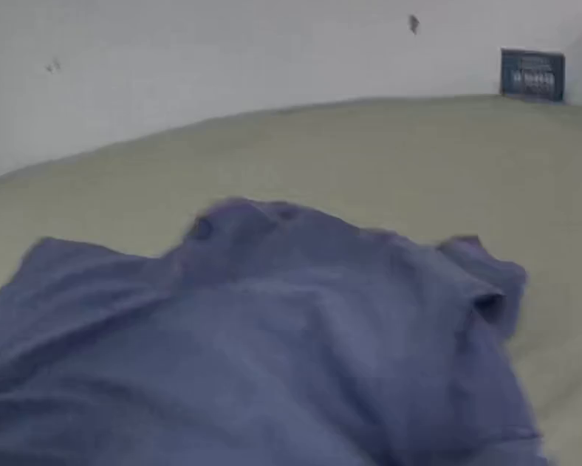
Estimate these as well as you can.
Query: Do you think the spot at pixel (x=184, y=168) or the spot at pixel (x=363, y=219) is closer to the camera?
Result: spot at pixel (x=363, y=219)
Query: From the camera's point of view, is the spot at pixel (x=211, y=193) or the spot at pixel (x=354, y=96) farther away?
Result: spot at pixel (x=354, y=96)
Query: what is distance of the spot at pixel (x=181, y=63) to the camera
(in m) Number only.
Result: 1.051
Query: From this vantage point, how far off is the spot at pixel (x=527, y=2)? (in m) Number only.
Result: 0.857
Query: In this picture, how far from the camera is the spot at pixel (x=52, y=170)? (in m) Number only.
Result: 1.204
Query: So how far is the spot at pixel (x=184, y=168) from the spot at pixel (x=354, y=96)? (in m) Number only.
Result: 0.485
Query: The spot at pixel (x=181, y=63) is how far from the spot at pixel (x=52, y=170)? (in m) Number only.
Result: 0.519
